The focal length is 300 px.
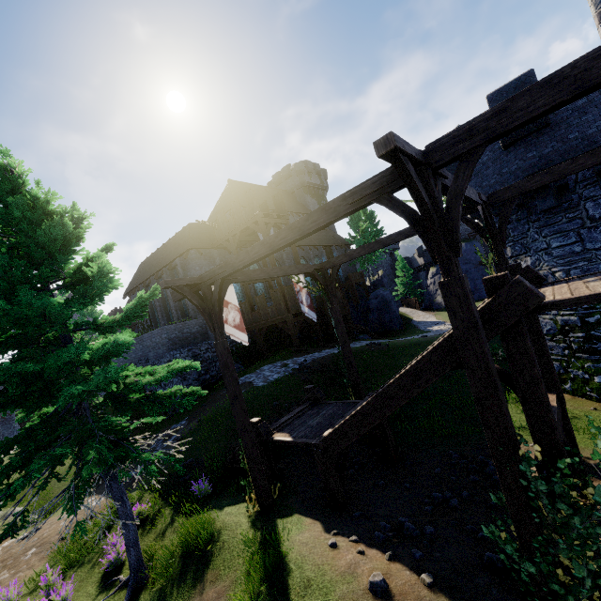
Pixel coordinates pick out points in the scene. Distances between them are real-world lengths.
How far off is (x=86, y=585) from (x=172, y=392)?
19.0 ft

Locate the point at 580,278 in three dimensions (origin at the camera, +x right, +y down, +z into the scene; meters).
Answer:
(5.98, -0.47, 6.41)

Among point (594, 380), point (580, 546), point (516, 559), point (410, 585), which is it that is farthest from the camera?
point (594, 380)

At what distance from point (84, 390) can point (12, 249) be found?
181 inches

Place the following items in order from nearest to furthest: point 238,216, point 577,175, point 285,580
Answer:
point 285,580
point 577,175
point 238,216

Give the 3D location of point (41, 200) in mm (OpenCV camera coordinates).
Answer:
(-6101, -2358, 7086)

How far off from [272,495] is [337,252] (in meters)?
37.3

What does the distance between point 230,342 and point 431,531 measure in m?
20.5

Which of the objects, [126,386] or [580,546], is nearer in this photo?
[580,546]

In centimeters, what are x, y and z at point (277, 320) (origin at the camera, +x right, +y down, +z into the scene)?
(-179, 157, 2333)

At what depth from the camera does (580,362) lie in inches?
435

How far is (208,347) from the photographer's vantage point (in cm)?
2330

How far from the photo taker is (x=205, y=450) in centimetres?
1253

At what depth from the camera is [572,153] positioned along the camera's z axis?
966 cm

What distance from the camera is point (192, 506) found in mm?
9594

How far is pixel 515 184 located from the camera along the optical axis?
8.21 metres

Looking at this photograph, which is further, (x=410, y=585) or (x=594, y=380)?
(x=594, y=380)

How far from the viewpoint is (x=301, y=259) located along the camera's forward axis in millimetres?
37031

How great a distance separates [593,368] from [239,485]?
42.2 feet

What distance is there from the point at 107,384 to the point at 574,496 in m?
8.19

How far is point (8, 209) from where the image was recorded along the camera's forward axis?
6.82 m

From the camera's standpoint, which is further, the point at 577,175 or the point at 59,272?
the point at 577,175

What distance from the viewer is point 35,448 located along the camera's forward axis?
5.92m
